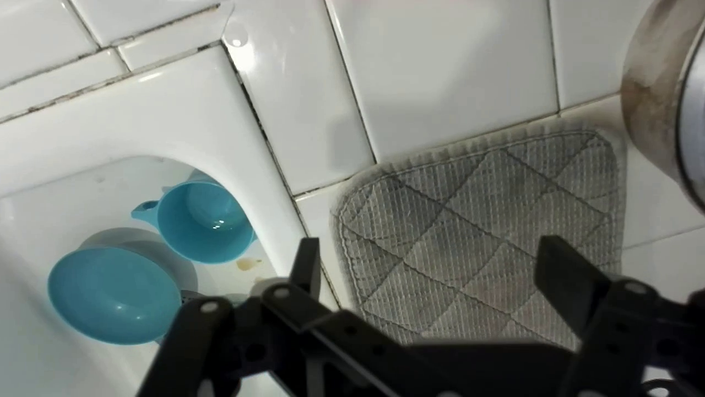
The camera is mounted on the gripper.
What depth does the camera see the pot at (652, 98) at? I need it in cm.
about 19.8 cm
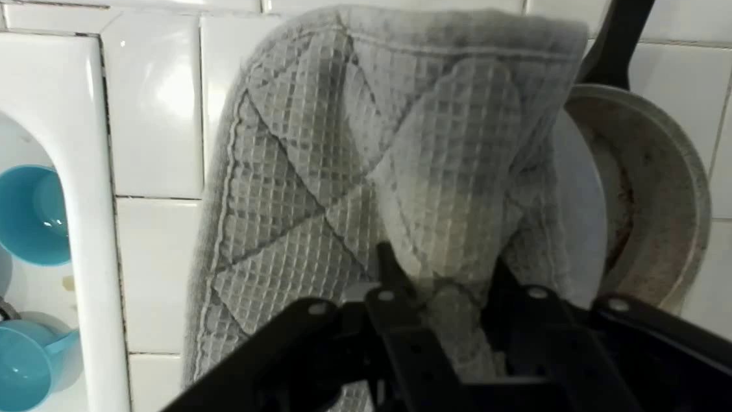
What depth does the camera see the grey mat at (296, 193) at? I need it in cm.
about 16.6 cm
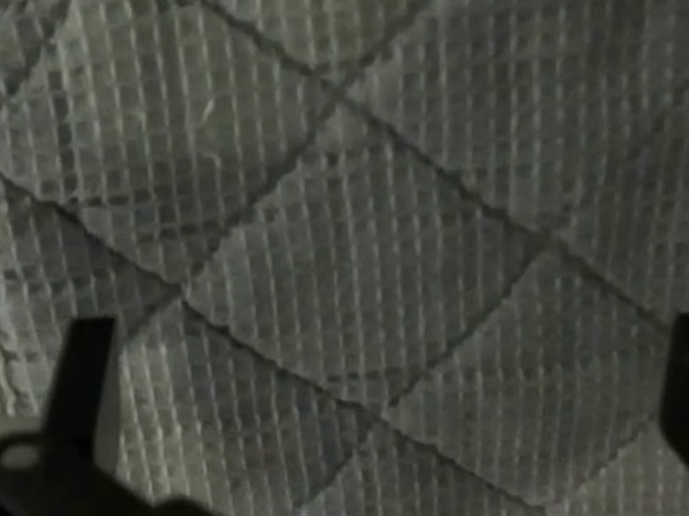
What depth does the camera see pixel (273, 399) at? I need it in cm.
about 19.2 cm
